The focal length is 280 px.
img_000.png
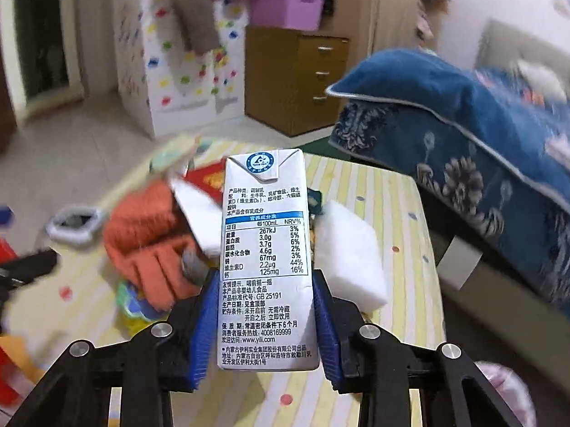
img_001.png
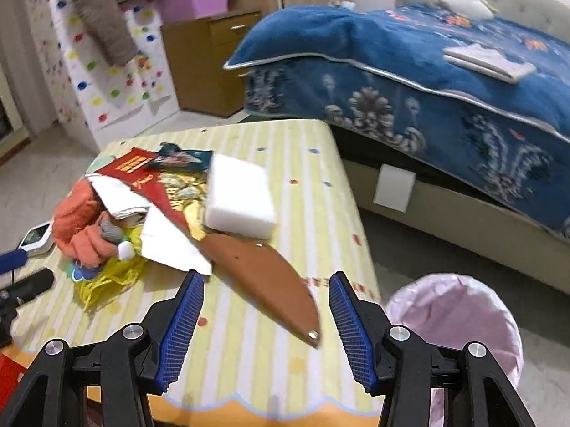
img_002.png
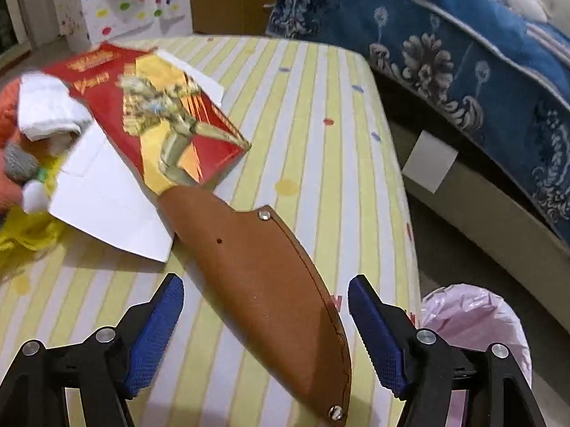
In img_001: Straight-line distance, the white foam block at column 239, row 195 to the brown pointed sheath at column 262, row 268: 3in.
